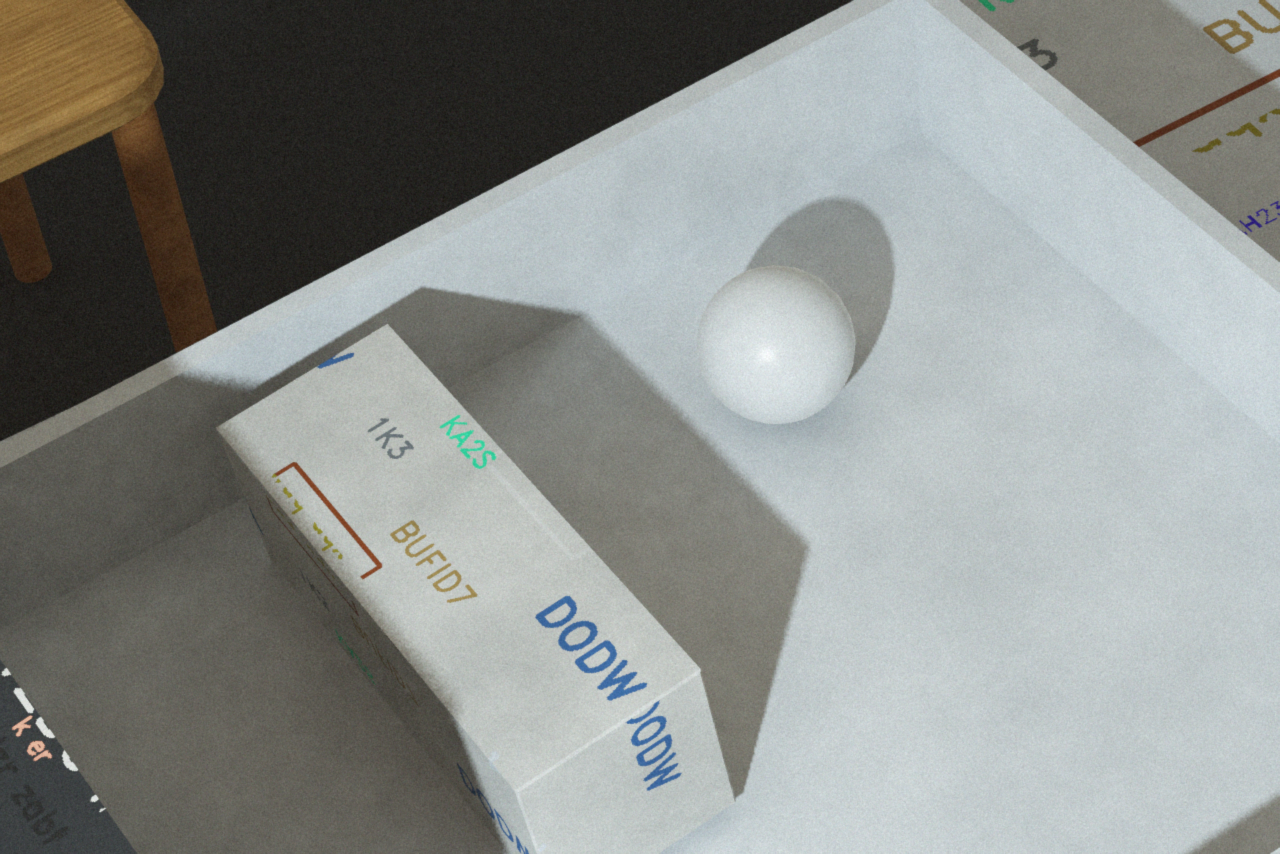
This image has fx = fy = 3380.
Operator: Tell me the distance from the camera to the spot at (94, 379). Answer in mm. No need to be exact. Number only.
Robot: 2397
Operator: What's the depth of the box seen at (478, 610) in this frame? Answer in mm. No need to be exact. Number only.
Robot: 1076
Operator: The spot at (94, 379) and the ball seen at (776, 344): distance? Answer in mm. No need to be exact. Number only.
Robot: 1292
Operator: Say the depth of the spot at (611, 375). Answer in mm. No need to be exact. Number only.
Robot: 1246
Operator: What is the depth value of the ball seen at (776, 344)? Answer in mm. No need to be exact. Number only.
Robot: 1181
